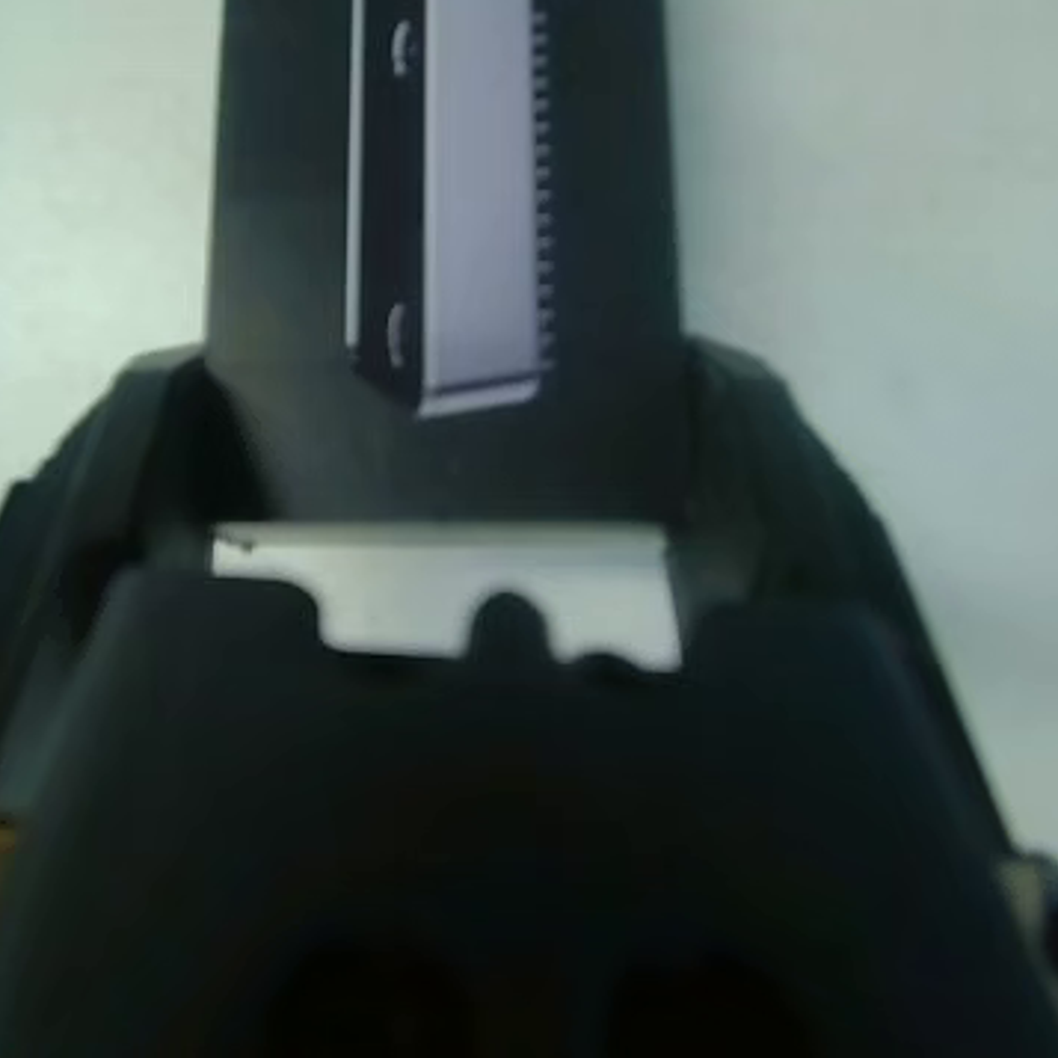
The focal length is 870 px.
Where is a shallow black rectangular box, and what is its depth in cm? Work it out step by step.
Position in the image: (446, 291)
Opposite edges: (220, 118), (665, 118)
Size in the image = 665 - 220 = 445 px
Real size ≈ 5.4 cm
Distance = focal length * real size / size in the image = 870 * 5.4 / 445 = 10.6 cm
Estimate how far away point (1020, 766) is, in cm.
14.8
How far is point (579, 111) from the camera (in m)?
0.10
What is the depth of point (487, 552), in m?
0.14
